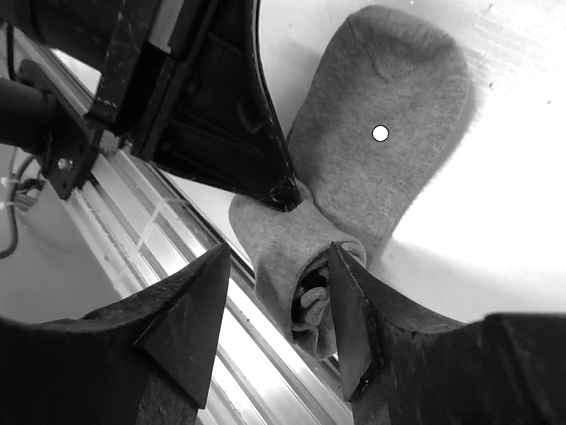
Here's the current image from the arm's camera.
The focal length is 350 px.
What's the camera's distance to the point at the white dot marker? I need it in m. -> 0.183 m
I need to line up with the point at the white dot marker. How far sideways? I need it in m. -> 0.053 m right
